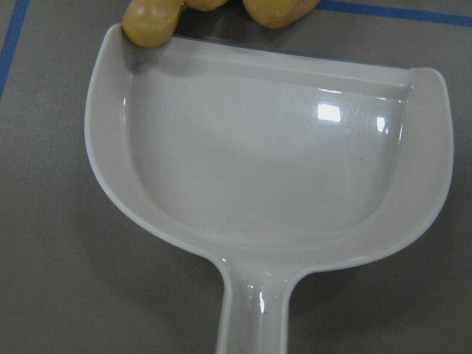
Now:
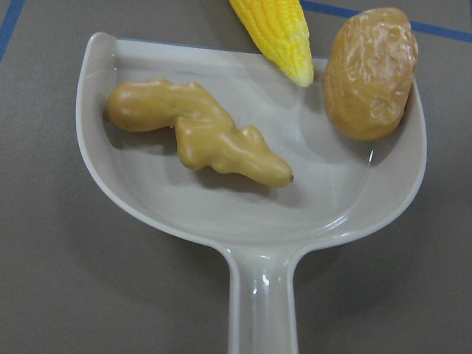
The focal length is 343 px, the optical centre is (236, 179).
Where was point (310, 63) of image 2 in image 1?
moved
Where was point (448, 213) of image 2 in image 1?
out of view
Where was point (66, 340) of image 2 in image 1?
out of view
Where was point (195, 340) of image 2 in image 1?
out of view
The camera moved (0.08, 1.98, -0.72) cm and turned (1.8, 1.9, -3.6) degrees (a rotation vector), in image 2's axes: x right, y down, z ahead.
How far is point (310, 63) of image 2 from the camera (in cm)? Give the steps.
In image 1: it moved, so can't triangulate
Estimated depth ≈ 25.0 cm
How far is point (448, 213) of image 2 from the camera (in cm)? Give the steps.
In image 1: out of view, so can't triangulate
Estimated depth ≈ 25.7 cm
